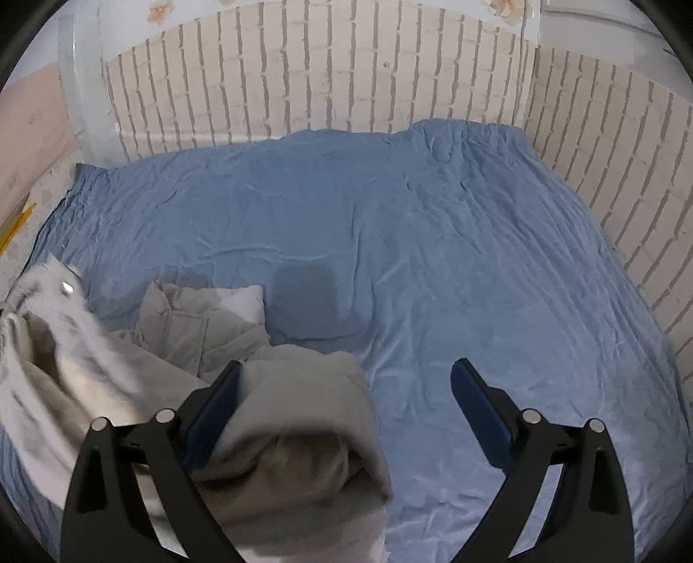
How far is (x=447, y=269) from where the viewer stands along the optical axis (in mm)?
481

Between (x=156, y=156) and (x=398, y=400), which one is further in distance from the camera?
(x=156, y=156)

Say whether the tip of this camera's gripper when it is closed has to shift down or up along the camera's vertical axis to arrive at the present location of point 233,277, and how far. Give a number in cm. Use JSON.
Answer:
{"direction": "up", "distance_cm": 5.2}

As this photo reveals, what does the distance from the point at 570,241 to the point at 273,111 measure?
1.09 metres

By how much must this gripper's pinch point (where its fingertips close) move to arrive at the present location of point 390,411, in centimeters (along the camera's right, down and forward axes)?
(5.3, 12.7, 19.0)

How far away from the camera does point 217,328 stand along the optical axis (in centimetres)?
34.0

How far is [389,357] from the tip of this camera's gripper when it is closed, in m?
0.26

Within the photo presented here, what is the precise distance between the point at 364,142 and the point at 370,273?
60.7 cm

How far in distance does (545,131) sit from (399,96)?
61.1 cm

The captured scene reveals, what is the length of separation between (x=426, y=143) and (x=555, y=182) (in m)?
0.47

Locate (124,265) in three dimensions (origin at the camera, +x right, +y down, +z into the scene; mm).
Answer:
(-532, -48, 468)

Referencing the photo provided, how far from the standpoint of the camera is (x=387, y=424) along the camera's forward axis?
0.31m

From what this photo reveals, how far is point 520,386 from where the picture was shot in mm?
330

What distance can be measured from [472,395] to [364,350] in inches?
11.64

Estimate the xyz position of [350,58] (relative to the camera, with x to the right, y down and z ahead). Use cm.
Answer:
(0.8, -82.6, 70.7)

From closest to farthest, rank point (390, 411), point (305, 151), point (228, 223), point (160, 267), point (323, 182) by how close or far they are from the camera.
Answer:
point (390, 411) < point (160, 267) < point (228, 223) < point (323, 182) < point (305, 151)

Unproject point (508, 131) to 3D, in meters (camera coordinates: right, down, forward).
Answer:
(0.643, -0.620, 0.795)

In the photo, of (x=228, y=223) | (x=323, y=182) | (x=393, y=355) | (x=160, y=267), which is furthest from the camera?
(x=323, y=182)

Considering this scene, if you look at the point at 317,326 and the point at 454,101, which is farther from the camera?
the point at 454,101

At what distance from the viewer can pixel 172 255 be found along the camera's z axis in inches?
19.41

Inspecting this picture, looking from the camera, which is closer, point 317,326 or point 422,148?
point 317,326

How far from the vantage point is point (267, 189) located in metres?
0.65

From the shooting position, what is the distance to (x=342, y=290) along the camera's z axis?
0.45 meters

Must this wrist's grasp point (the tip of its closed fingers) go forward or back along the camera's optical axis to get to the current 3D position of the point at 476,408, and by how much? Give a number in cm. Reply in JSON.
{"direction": "back", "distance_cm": 4.5}

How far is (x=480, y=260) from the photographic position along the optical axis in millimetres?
500

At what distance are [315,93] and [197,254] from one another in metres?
0.76

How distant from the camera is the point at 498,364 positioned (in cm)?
35.8
